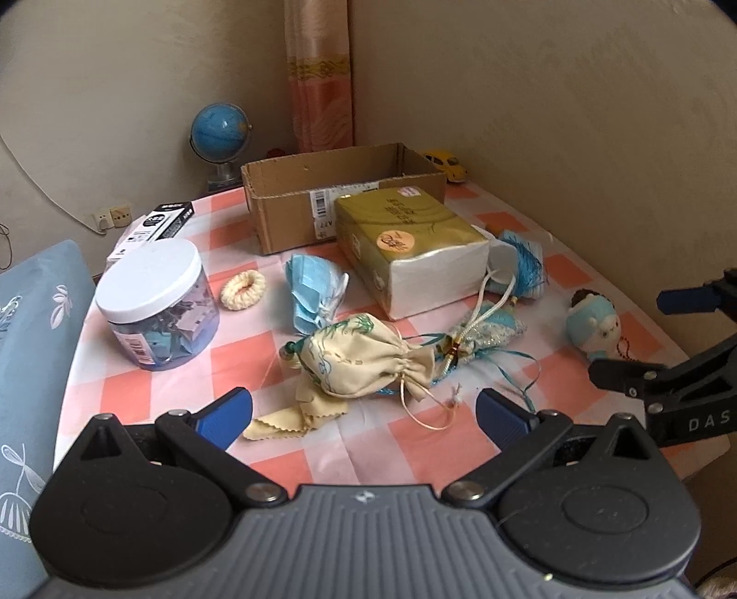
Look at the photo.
> In this picture, how far from the camera is the surface at (151,383)?
About 0.240 m
> Give me the direct distance from the surface at (529,320) to the surface at (578,80).
About 0.296 m
> Is the surface at (75,220) set back farther from the camera than the surface at (190,378)?
Yes
